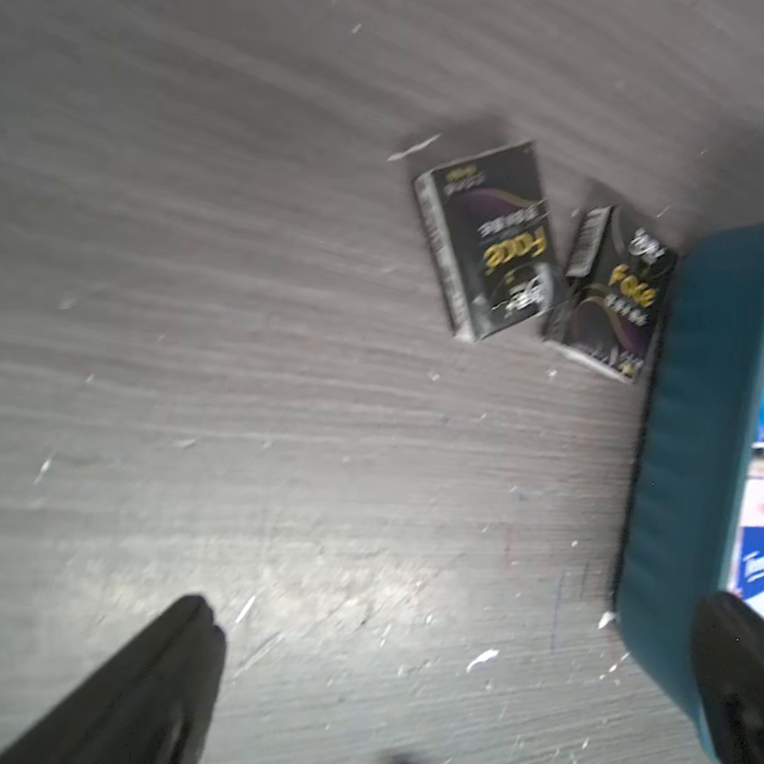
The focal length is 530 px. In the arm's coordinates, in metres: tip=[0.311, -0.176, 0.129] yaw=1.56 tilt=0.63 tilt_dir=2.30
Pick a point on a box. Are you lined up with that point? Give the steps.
Box: at (698, 446)
Going straight down, the gripper lands at: (298, 459)
Error right in the picture ≈ 0.164 m
Error up in the picture ≈ -0.006 m (measured parallel to the ground, though from here the point appears above the landing spot)
Picture right, in the arm's axes = (cos(yaw), sin(yaw)) = (cos(1.56), sin(1.56)) = (0.011, 1.000)
Picture up, in the arm's axes = (-sin(yaw), cos(yaw)) = (-1.000, 0.011)
Move = error right × picture right + error up × picture up = 0.164 × (0.011, 1.000) + (-0.006) × (-1.000, 0.011) = (0.008, 0.164) m
Target = tip + move = (0.311, -0.176) + (0.008, 0.164) = (0.319, -0.012) m
Distance to move = √(0.008² + 0.164²) = 0.164 m
Lined up (within 0.02 m)? 0.164 ≥ 0.02, so no
